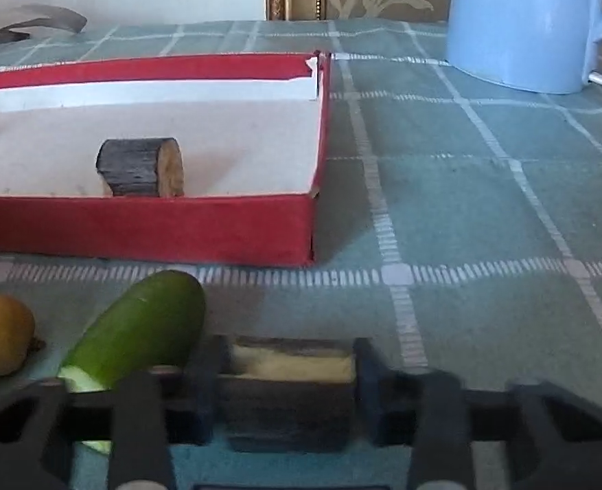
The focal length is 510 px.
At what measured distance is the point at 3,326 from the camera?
0.154 m

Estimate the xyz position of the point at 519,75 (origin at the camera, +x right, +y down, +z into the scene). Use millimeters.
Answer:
(197, -150, 411)

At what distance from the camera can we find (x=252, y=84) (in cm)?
34.7

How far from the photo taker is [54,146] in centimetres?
30.1

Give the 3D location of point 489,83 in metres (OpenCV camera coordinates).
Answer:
(0.171, -0.145, 0.426)

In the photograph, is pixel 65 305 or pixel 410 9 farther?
pixel 410 9

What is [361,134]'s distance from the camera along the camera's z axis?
12.68 inches

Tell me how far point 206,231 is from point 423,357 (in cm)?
9.5

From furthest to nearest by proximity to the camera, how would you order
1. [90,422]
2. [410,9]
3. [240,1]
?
1. [240,1]
2. [410,9]
3. [90,422]

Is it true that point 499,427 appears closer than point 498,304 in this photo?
Yes

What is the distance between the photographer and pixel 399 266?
0.707 feet

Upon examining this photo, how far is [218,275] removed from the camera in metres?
0.209

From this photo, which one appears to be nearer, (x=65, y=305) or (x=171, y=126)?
(x=65, y=305)

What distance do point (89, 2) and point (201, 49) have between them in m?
0.380

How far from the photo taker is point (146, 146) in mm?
227

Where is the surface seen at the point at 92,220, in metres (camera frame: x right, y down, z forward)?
(-0.085, -0.009, 0.197)

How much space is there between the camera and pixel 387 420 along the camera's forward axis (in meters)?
0.092

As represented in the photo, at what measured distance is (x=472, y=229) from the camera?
23.8 cm

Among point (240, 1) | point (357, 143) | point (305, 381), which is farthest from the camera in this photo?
point (240, 1)

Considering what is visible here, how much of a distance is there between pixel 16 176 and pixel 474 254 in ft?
0.845

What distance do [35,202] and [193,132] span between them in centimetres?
13.7

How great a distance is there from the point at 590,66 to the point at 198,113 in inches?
14.16

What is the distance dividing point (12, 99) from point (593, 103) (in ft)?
1.644
